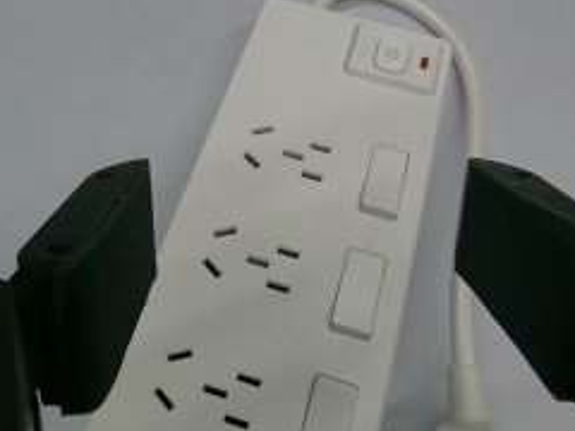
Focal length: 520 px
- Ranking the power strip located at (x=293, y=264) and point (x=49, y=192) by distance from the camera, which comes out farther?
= point (x=49, y=192)
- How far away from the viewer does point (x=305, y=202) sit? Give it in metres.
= 0.191
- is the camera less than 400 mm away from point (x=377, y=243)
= Yes
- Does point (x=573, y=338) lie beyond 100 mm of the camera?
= No
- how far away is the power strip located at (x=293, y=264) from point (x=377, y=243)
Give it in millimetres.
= 31
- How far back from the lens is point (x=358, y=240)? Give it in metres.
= 0.186
